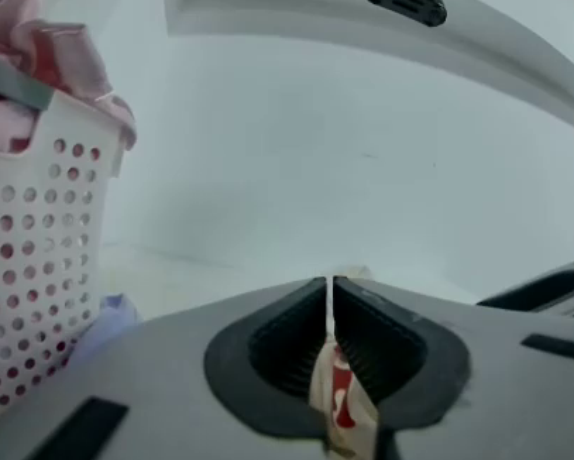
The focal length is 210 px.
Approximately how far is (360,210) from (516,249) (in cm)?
52.3

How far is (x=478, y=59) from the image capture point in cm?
34.3

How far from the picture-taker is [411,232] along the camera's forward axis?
0.43 m

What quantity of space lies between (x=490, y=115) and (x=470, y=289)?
1.654 ft

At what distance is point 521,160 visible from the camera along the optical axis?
0.39 metres

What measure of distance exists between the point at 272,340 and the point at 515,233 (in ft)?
2.42

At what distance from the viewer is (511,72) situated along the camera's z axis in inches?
13.07

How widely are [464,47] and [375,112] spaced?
1.386ft

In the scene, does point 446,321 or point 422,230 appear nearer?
point 446,321

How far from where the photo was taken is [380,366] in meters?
0.08

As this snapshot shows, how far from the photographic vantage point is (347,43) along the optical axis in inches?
14.71

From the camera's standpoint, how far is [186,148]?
447 mm

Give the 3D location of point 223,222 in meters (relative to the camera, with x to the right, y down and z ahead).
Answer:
(-0.134, -0.014, 0.455)

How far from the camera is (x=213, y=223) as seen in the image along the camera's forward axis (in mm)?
459

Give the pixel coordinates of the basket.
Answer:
(0, 282)

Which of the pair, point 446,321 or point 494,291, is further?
point 494,291

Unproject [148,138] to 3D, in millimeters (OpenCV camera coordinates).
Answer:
(-342, -199, 452)
